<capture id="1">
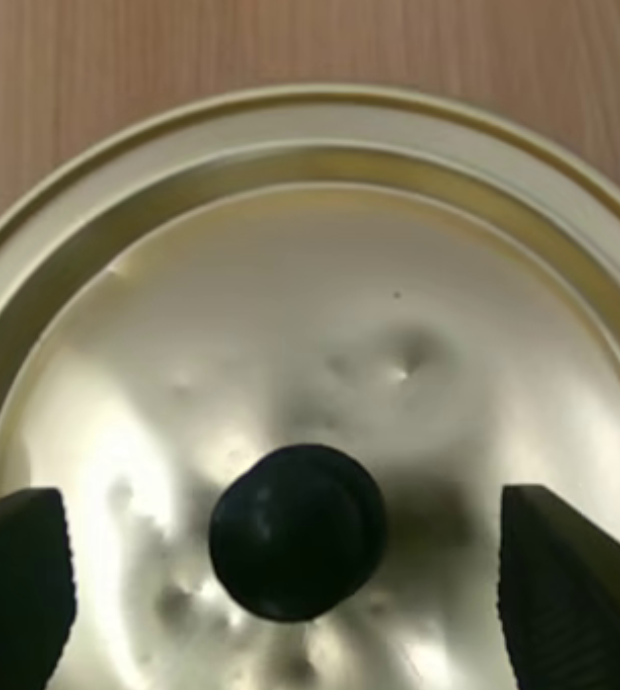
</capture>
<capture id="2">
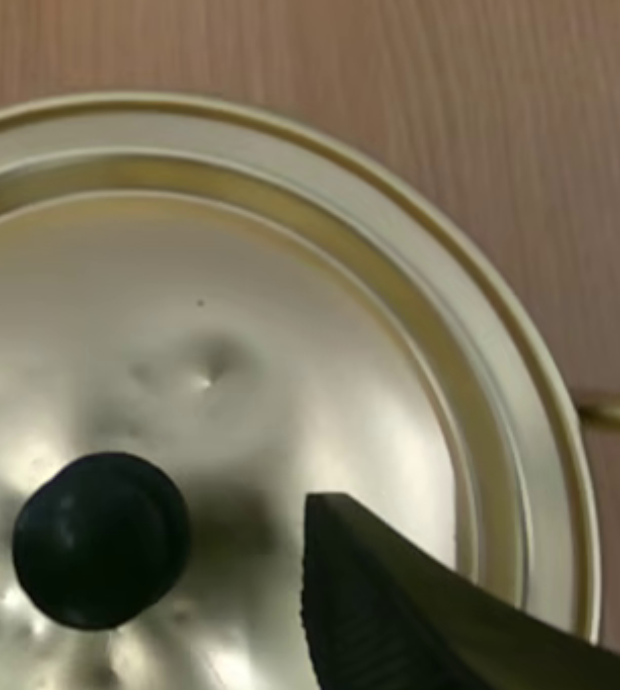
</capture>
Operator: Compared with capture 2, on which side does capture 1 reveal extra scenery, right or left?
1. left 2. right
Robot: 1. left
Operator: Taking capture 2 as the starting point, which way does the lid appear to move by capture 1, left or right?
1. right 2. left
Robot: 1. right
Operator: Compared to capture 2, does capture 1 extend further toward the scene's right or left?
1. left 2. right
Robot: 1. left
